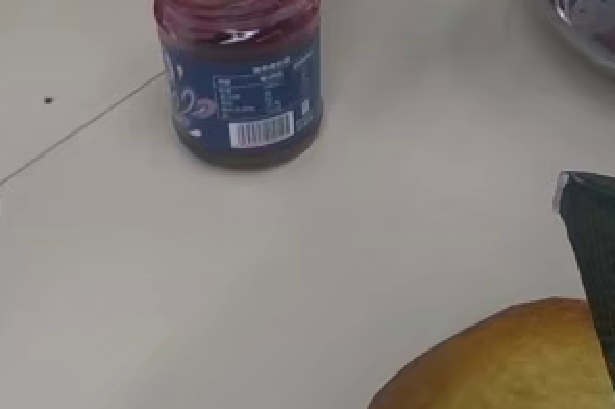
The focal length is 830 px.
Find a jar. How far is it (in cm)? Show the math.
Pixel: (238, 21)
Endpoints: (162, 50), (318, 36)
Apparent span = √((318 - 162)² + (50 - 36)²) = 157 px
Real span ≈ 5.4 cm
Distance from the camera = focal length · real span / apparent span = 830 · 5.4 / 157 = 28.5 cm
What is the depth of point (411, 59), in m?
0.353
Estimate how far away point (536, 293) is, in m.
0.262
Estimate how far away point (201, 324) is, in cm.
26.7
